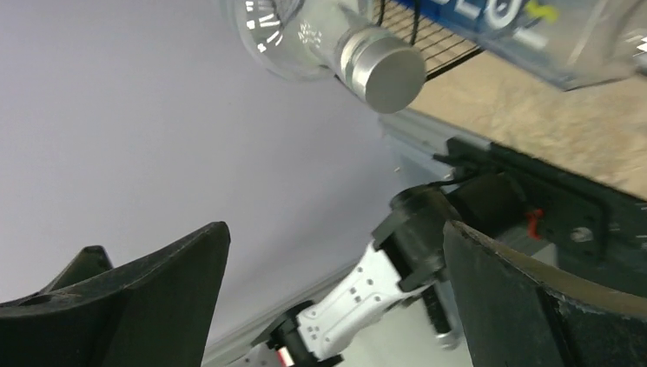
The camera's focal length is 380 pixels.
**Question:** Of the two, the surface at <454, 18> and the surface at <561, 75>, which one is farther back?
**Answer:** surface at <454, 18>

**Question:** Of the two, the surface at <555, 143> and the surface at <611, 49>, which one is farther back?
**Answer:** surface at <555, 143>

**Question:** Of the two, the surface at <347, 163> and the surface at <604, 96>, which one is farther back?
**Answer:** surface at <347, 163>

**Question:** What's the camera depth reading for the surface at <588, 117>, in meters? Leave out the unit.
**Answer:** 0.269

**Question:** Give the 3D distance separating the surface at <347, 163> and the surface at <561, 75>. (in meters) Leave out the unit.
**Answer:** 0.472

